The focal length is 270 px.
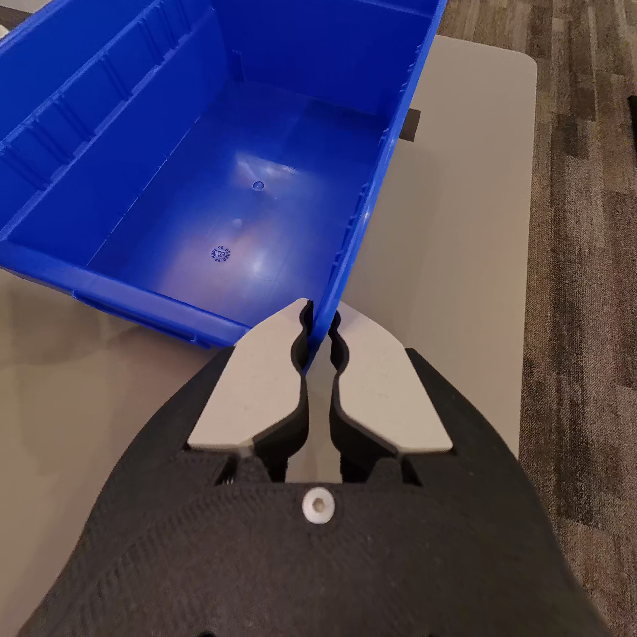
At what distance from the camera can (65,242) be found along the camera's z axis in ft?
0.62

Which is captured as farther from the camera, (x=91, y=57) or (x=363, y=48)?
(x=363, y=48)

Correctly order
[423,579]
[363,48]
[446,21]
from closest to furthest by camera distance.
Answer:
[423,579] → [363,48] → [446,21]

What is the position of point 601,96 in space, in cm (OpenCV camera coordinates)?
(166.1, -130.3, 156.6)

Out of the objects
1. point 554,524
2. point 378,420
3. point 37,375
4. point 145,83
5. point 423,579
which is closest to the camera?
point 423,579

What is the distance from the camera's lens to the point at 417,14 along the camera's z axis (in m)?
0.21

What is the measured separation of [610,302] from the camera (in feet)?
3.68

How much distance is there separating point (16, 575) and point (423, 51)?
0.37 meters

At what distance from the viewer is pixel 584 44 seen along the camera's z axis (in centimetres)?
173.5

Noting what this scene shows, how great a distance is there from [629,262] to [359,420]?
5.874ft

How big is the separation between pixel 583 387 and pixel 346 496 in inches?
54.64

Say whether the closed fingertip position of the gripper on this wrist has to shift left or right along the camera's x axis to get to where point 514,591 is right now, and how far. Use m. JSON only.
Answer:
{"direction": "right", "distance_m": 0.029}

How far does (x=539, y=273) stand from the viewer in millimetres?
1158

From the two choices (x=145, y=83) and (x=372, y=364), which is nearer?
(x=372, y=364)

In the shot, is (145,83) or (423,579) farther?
(145,83)

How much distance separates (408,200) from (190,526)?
265 mm

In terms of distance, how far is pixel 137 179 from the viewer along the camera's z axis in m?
0.23

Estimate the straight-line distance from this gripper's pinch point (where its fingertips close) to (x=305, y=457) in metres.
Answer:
0.10

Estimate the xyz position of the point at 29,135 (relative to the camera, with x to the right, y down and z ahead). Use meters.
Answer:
(-0.169, -0.107, 0.156)

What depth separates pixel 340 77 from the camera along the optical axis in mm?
259

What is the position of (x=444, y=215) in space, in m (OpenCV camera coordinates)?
(0.113, -0.092, 0.239)

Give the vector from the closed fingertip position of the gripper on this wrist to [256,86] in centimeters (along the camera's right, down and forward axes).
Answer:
(-6.7, -24.0, 14.1)

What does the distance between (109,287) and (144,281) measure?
0.07 metres

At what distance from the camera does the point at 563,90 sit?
157.4cm

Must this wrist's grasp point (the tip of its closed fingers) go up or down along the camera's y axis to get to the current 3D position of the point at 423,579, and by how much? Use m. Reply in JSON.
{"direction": "down", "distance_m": 0.048}

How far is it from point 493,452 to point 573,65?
8.964 ft

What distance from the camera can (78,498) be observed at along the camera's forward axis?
0.16 metres
